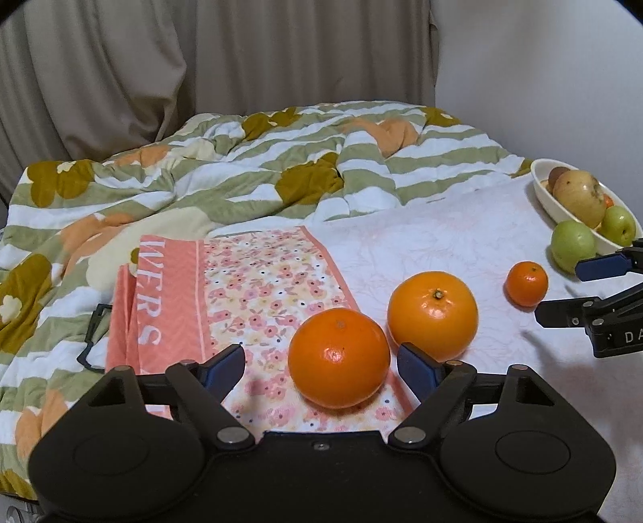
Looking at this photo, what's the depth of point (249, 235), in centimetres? 30.9 centimetres.
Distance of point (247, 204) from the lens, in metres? 0.606 metres.
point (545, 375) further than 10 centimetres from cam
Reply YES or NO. YES.
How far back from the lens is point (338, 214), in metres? 0.539 metres.
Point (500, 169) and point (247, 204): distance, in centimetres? 70.5 centimetres.
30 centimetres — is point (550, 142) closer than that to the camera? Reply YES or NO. NO.
